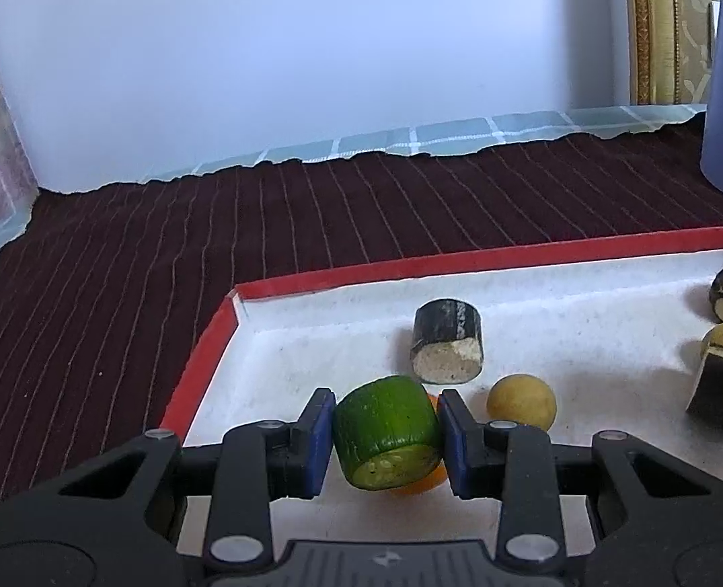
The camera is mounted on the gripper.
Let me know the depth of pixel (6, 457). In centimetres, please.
The depth is 24.4 cm.
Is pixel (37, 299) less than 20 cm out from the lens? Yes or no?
no
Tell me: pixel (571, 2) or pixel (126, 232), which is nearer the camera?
Pixel (126, 232) is nearer.
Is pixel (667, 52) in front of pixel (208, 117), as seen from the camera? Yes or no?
yes
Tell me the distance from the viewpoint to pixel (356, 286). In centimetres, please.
27.8 cm.
